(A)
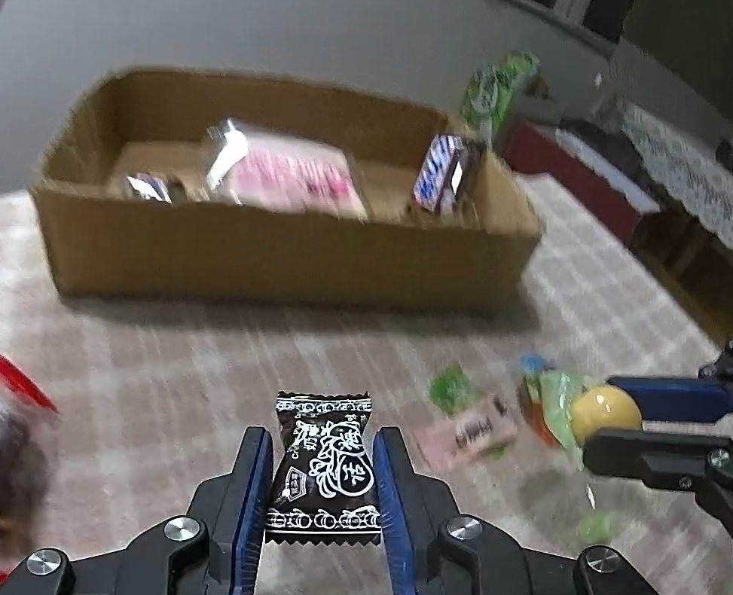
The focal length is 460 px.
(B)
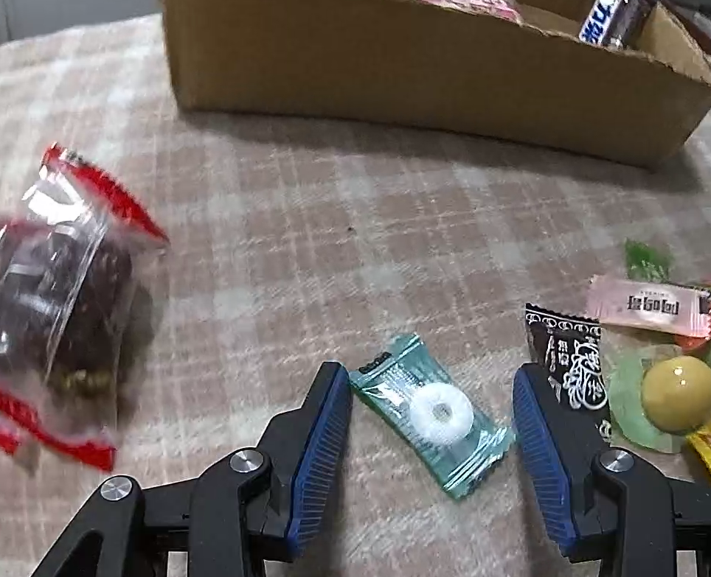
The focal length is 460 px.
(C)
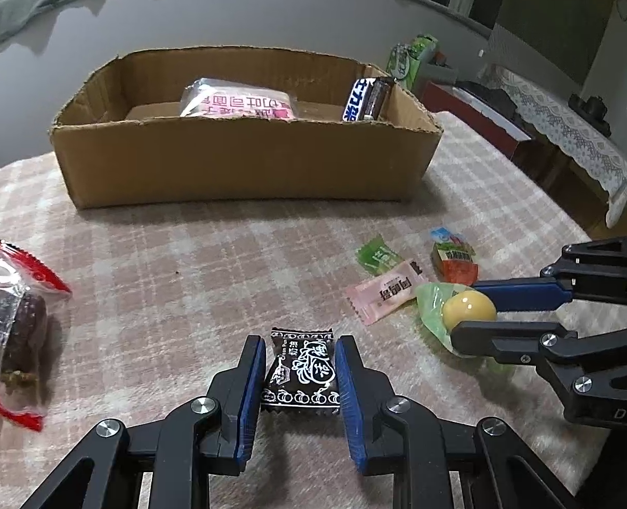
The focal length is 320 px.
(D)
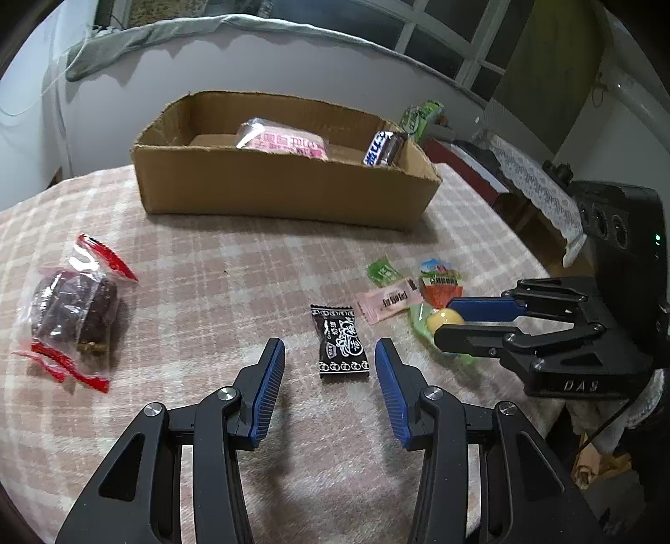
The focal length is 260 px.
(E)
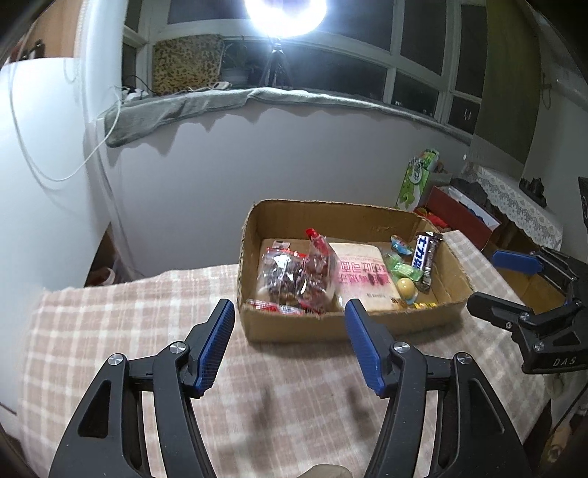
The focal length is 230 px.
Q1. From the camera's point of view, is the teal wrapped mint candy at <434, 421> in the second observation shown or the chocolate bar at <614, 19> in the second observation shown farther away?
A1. the chocolate bar

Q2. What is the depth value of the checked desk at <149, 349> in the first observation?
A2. 19.0 cm

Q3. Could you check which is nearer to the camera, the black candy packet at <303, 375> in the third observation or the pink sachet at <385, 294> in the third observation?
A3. the black candy packet

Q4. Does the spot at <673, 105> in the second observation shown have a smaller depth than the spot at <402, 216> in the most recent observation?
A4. yes

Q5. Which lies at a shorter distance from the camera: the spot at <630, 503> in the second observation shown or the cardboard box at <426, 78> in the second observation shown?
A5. the spot at <630, 503> in the second observation shown

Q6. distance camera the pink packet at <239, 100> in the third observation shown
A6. 21.7 cm

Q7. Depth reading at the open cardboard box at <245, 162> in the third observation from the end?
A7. 17.8 cm

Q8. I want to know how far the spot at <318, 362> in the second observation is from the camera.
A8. 13.2 cm

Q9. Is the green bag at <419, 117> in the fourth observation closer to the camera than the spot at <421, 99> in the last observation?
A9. yes

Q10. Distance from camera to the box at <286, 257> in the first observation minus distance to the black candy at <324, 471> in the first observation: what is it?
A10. 9.3 cm

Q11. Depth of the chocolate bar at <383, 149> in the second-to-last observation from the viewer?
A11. 25.4 cm

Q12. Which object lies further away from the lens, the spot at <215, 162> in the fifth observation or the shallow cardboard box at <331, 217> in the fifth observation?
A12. the spot at <215, 162> in the fifth observation

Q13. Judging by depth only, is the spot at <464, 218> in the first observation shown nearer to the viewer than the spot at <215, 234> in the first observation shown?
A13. no

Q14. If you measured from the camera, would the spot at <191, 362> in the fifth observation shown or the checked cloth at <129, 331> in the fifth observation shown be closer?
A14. the spot at <191, 362> in the fifth observation shown

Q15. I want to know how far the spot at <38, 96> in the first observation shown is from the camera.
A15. 49.7 cm

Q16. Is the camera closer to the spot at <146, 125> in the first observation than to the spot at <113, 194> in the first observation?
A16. no

